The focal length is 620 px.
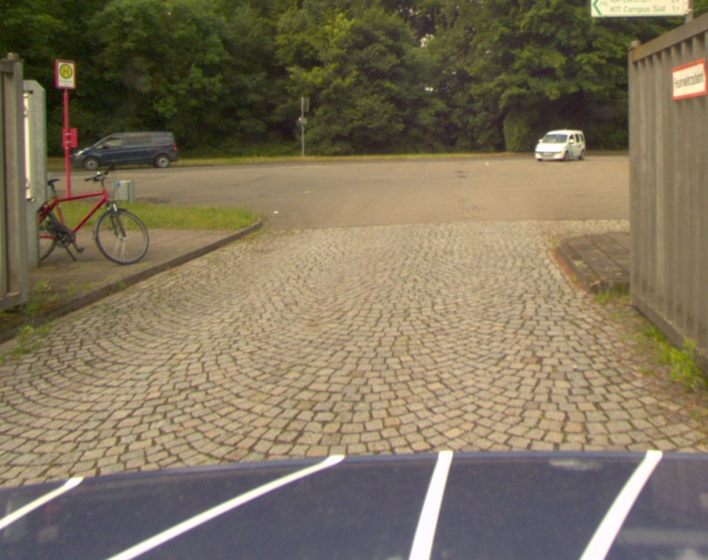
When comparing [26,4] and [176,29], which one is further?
[176,29]

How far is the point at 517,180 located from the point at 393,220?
379 inches

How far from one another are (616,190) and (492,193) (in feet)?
12.5

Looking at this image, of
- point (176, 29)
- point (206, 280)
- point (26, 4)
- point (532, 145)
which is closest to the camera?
point (206, 280)

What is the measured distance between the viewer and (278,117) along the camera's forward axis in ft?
153

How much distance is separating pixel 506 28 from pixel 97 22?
26.3 meters

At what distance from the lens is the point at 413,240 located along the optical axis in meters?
10.3

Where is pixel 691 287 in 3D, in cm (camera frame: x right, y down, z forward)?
(210, 7, 369)

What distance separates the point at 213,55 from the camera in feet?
131

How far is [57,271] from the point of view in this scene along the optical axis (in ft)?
28.2

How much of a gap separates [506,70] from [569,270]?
1798 inches

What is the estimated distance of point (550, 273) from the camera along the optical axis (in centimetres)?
730

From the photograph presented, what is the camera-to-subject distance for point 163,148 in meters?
32.6

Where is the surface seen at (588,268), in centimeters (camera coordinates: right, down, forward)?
(264, -10, 679)

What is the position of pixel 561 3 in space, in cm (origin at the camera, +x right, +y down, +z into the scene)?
(1350, -1778, 3649)

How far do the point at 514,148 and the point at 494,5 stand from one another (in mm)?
10493

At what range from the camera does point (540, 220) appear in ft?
38.0

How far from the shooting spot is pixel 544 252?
8.57 m

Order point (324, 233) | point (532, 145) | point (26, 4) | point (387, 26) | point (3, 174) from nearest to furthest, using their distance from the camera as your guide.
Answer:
point (3, 174) < point (324, 233) < point (26, 4) < point (387, 26) < point (532, 145)

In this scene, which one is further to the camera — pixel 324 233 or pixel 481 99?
pixel 481 99

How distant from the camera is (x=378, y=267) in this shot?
27.4ft

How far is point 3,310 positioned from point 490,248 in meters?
5.97

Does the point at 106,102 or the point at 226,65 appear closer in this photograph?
the point at 106,102
